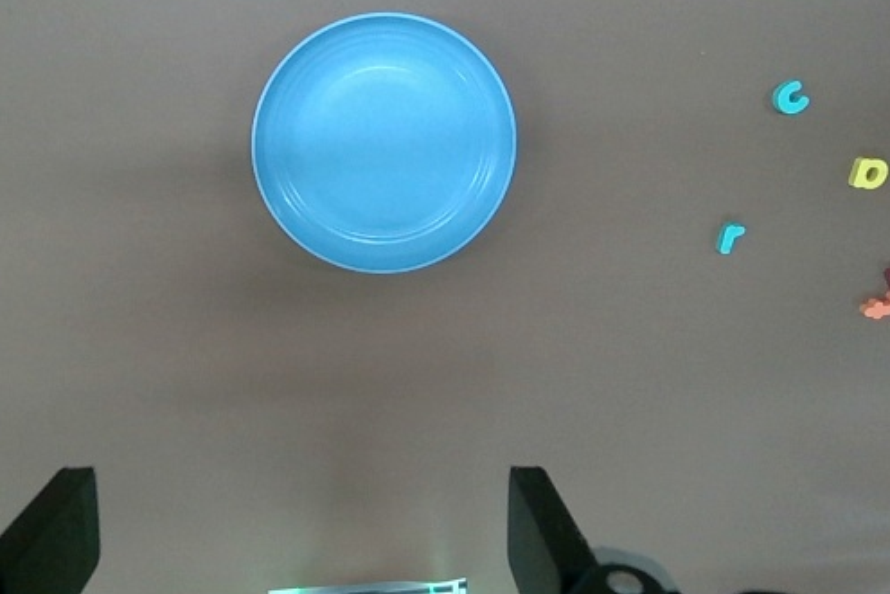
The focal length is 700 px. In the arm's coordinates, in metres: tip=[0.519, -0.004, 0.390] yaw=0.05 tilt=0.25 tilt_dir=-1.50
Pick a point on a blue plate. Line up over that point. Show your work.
Blue plate: at (385, 119)
Going straight down, the gripper lands at: (330, 129)
Offset right in the image ≈ 0.042 m
Offset up in the image ≈ 0.007 m
Image right, in the arm's axes = (cos(yaw), sin(yaw)) = (cos(0.05), sin(0.05)) = (0.999, 0.050)
Image up, in the arm's axes = (-sin(yaw), cos(yaw)) = (-0.050, 0.999)
Move = offset right · image right + offset up · image up = 0.042 · (0.999, 0.050) + 0.007 · (-0.050, 0.999) = (0.042, 0.009) m
Target = tip + move = (0.519, -0.004) + (0.042, 0.009) = (0.561, 0.005) m
Length of the move = √(0.042² + 0.009²) = 0.043 m
Lined up to begin with (within 0.02 m)? 0.043 ≥ 0.02, so no
